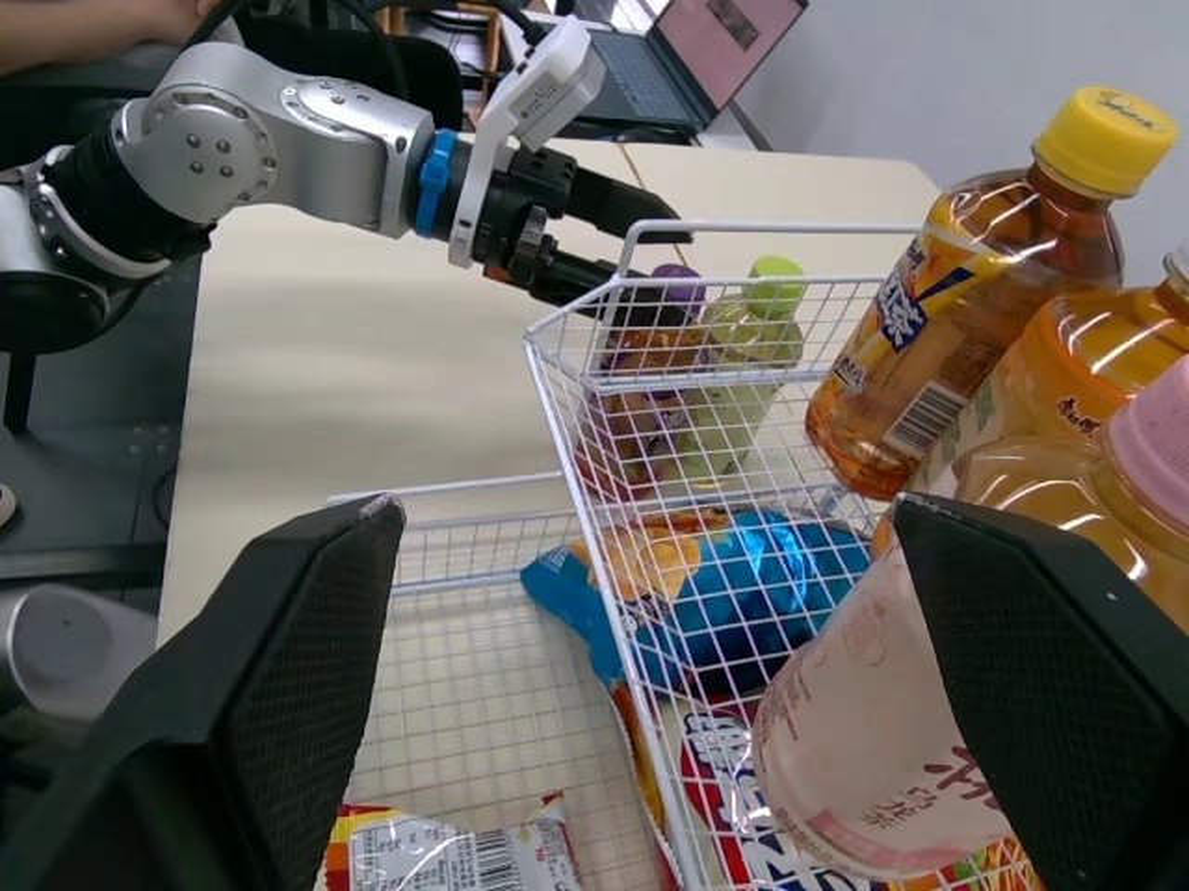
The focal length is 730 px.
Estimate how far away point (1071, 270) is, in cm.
20.9
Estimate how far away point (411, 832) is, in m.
0.28
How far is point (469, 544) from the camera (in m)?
0.42
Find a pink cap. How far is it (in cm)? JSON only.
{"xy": [1149, 427], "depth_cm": 11.4}
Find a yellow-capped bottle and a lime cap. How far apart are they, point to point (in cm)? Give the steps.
Yellow-capped bottle: at (1009, 240), depth ≈ 21.5 cm
Lime cap: at (1108, 138), depth ≈ 18.5 cm
Gap across the image ≈ 2.0 cm
Depth gap = 21.5 - 18.5 = 3.0 cm
Total distance = sqrt(gap across the image^2 + depth gap^2) = sqrt(2.0^2 + 3.0^2) = 3.6 cm
